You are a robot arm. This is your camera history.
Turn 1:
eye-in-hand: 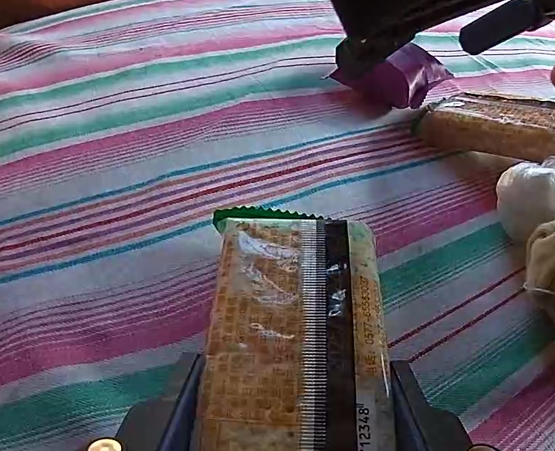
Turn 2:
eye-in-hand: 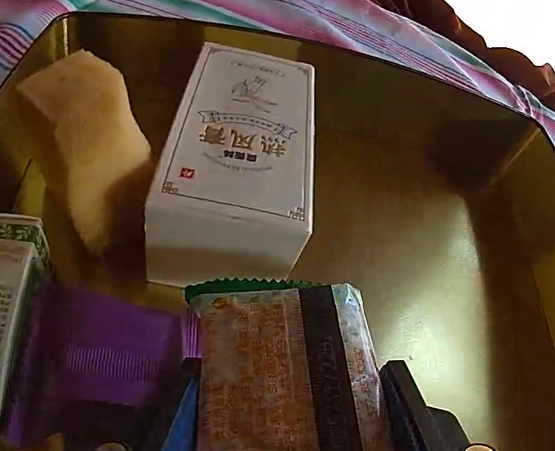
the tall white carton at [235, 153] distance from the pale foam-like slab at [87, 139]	49 millimetres.
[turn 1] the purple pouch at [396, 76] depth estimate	217 millimetres.
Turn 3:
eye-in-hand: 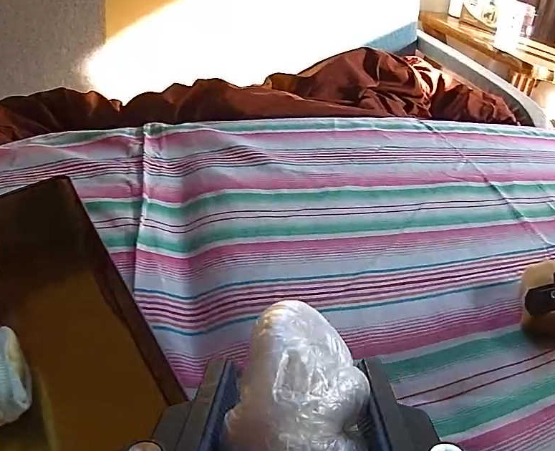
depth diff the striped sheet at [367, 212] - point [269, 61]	-594 millimetres.
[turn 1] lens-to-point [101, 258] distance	145 millimetres.
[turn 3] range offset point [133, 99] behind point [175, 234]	165 millimetres.
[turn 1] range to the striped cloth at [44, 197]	163 millimetres.
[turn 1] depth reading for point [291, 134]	206 millimetres.
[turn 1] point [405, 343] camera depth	133 millimetres.
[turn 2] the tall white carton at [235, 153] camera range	145 millimetres.
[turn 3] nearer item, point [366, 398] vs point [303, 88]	Point [366, 398].
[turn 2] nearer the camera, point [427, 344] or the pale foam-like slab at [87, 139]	The pale foam-like slab at [87, 139].
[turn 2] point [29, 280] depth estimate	120 millimetres.
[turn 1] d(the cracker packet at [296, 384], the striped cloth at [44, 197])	130 millimetres.
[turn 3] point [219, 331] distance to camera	259 millimetres.
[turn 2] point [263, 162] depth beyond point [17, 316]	35 millimetres.
